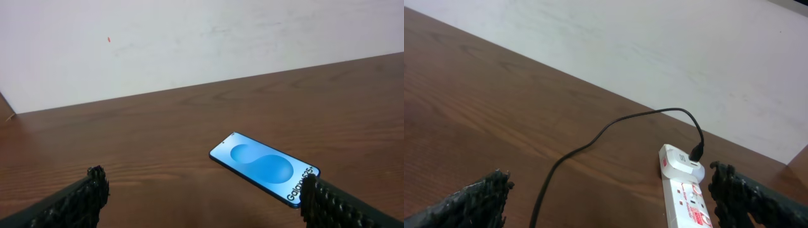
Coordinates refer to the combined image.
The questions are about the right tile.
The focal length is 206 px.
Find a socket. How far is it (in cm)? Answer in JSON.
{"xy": [689, 206], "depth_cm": 29.7}
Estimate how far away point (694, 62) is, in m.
0.546
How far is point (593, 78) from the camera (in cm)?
61.6
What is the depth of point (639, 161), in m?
0.387
